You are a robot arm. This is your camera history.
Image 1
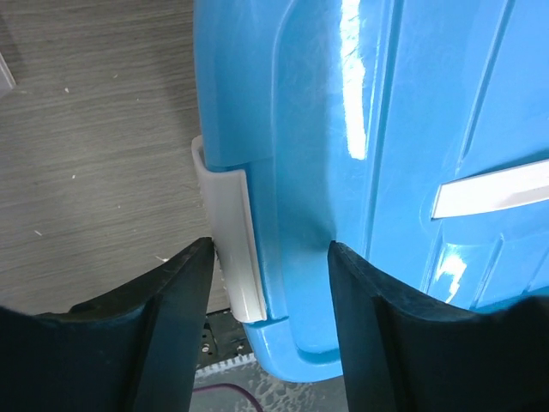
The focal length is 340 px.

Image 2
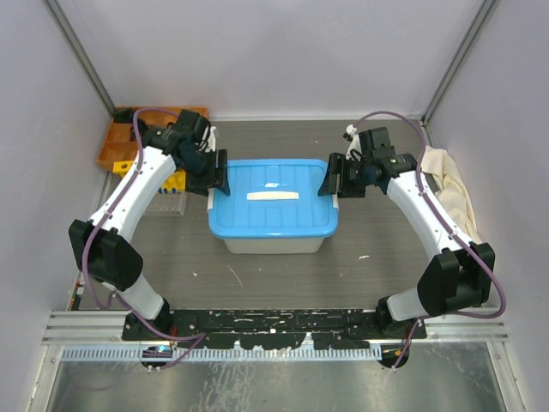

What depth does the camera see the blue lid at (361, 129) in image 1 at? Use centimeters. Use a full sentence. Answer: The distance from the camera to the blue lid at (361, 129) in image 1 is 12.3 cm.
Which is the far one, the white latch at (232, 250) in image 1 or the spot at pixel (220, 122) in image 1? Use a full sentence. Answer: Between the white latch at (232, 250) in image 1 and the spot at pixel (220, 122) in image 1, the one lying at greater depth is the white latch at (232, 250) in image 1.
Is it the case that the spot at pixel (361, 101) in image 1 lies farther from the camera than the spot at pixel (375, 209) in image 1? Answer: no
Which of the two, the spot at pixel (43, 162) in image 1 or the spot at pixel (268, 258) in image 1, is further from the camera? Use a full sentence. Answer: Of the spot at pixel (43, 162) in image 1 and the spot at pixel (268, 258) in image 1, the one farther from the camera is the spot at pixel (43, 162) in image 1.
